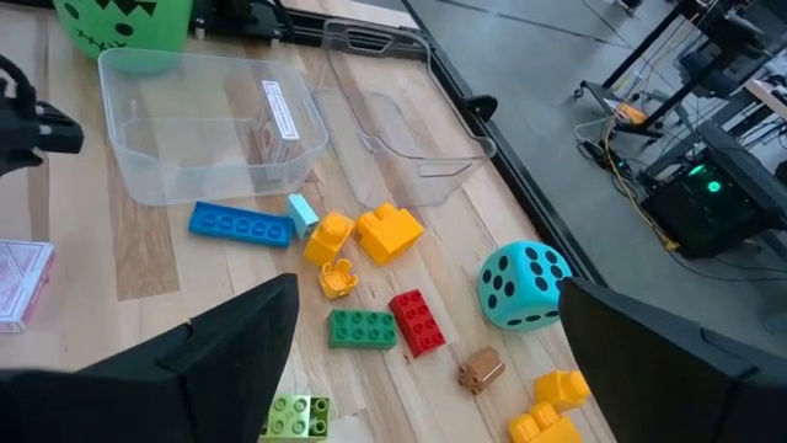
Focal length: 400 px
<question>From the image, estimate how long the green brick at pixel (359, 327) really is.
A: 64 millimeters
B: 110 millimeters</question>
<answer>A</answer>
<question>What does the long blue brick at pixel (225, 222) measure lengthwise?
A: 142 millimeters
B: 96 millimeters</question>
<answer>B</answer>
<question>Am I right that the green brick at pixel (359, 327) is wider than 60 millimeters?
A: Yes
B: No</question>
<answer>B</answer>
